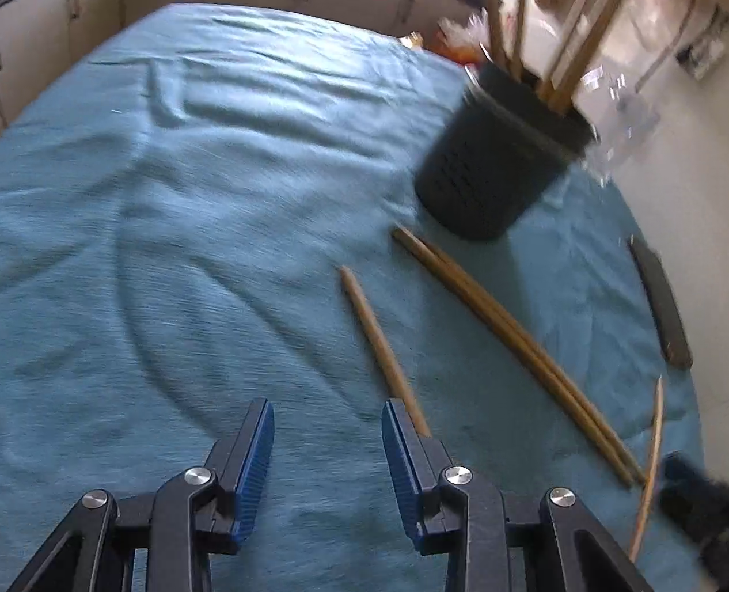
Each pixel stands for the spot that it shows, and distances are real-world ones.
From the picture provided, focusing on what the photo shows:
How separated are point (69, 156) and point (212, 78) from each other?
129 mm

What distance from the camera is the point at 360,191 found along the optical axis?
7.91 inches

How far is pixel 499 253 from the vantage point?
0.221 m

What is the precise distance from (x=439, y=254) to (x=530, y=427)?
0.346 feet

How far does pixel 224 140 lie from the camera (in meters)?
0.187

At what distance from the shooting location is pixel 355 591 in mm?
98

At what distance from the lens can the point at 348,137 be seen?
8.91 inches

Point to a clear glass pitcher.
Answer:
(619, 124)

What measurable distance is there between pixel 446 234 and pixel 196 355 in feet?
0.509

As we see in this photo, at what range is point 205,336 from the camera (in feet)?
0.421

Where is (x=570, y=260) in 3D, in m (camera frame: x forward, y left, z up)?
(0.256, -0.171, 0.032)

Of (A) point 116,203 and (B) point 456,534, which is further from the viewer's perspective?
(A) point 116,203

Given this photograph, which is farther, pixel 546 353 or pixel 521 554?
pixel 546 353

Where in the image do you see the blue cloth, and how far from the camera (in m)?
[159, 232], 0.143 m

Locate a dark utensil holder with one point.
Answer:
(498, 158)

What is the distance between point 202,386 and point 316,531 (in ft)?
0.226

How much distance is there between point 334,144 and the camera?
0.714 feet

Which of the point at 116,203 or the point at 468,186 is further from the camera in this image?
the point at 468,186

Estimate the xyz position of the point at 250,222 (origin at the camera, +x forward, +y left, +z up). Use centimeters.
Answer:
(16.3, 5.4, 3.6)

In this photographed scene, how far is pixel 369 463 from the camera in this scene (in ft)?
0.415
